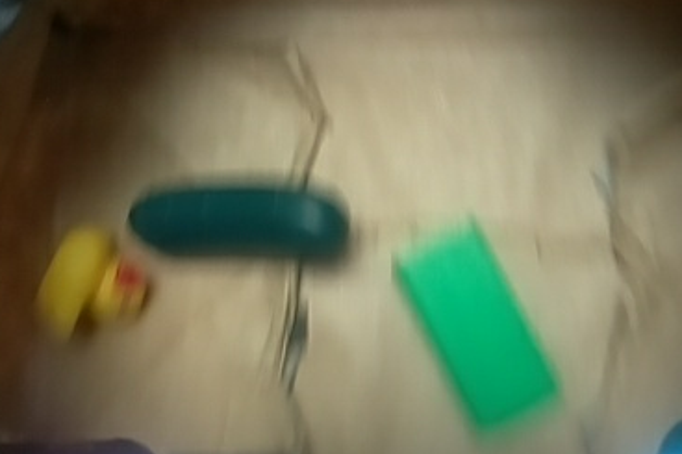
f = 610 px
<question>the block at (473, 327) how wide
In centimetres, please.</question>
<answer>3.2 cm</answer>
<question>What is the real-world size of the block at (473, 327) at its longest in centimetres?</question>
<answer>6.4 cm</answer>
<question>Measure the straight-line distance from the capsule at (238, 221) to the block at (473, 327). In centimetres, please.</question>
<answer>8.2 cm</answer>
